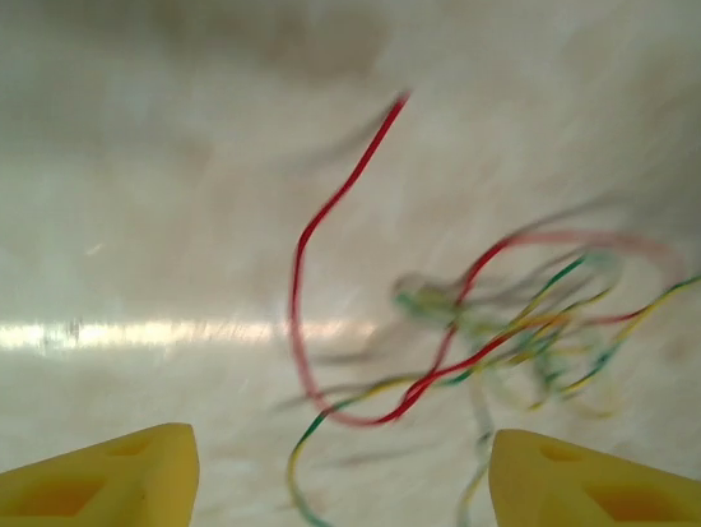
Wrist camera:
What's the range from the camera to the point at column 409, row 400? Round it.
Roughly 0.23 meters from the viewpoint.
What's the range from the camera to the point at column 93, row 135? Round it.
Roughly 0.14 meters from the viewpoint.
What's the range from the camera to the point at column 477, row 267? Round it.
Roughly 0.22 meters from the viewpoint.
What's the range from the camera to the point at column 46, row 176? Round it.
Roughly 0.14 meters from the viewpoint.
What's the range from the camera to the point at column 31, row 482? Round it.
Roughly 0.07 meters from the viewpoint.
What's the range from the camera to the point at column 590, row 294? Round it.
Roughly 0.26 meters from the viewpoint.
